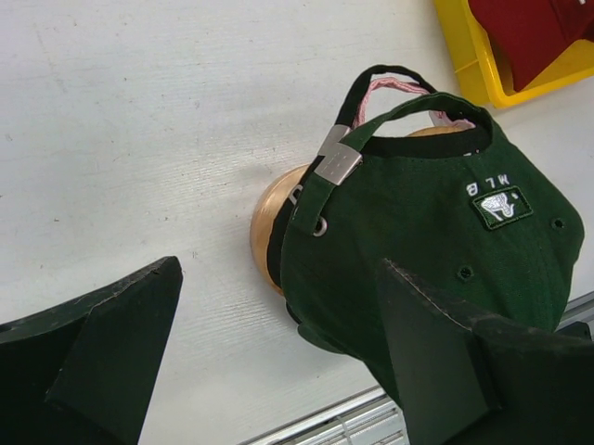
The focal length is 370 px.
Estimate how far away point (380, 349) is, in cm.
18.1
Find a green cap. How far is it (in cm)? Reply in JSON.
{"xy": [457, 208], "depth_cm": 16.6}
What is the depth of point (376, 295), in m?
0.17
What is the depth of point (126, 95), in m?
0.35
